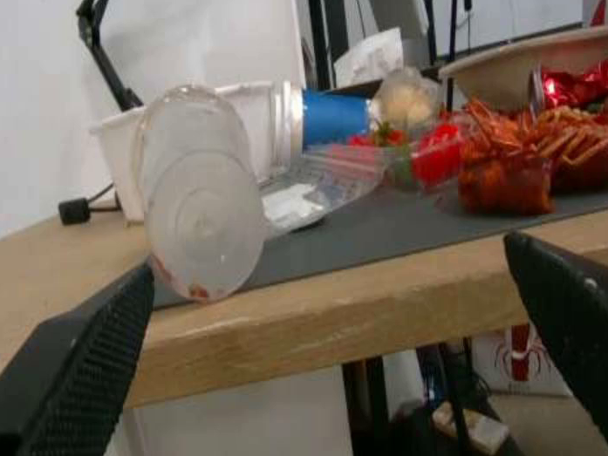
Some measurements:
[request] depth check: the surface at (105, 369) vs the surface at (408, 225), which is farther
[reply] the surface at (408, 225)
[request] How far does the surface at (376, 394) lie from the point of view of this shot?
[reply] That's 42.3 inches.
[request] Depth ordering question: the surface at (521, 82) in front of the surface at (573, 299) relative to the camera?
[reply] no
